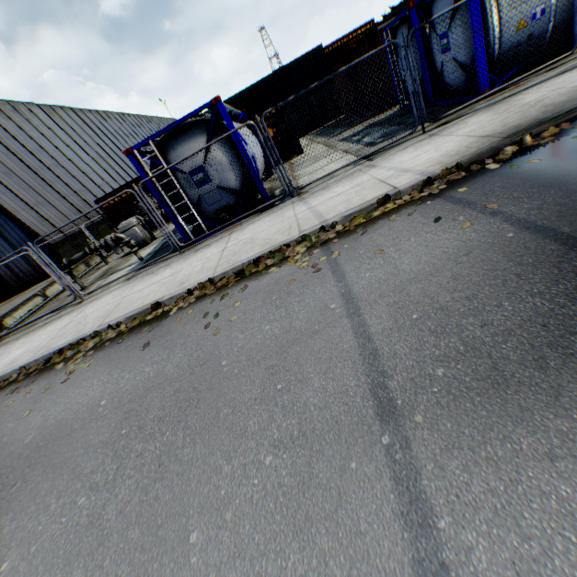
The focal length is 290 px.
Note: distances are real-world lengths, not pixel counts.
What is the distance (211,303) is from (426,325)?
3.60 m

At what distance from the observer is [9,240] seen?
16848 mm

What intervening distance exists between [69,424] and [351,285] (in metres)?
4.14

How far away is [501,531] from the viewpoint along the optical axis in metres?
1.37

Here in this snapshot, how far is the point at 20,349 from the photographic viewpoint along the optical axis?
7.95m

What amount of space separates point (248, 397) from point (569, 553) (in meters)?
2.24

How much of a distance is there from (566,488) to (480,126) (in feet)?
21.9

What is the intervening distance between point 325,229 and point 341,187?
2.10 m

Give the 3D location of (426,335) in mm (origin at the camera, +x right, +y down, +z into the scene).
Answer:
(1165, 395, 2490)

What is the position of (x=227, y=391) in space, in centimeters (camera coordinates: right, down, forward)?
(-63, 106, 304)

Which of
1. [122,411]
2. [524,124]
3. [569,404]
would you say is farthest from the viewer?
[524,124]

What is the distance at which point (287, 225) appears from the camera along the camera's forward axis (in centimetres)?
631

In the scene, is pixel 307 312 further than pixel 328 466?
Yes

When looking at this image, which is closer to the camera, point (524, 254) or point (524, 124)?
point (524, 254)

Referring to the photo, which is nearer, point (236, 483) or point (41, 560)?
point (236, 483)

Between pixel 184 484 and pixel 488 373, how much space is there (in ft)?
7.93

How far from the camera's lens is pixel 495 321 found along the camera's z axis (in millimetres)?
2301

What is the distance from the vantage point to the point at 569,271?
93.5 inches

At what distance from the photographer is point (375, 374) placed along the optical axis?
2403 mm

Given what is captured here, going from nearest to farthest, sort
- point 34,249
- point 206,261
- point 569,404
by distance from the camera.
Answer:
point 569,404, point 206,261, point 34,249

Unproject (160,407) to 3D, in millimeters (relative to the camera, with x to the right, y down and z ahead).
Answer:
(-1448, 1342, 3336)

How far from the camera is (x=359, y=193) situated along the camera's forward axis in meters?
5.86

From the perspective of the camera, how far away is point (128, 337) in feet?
18.5
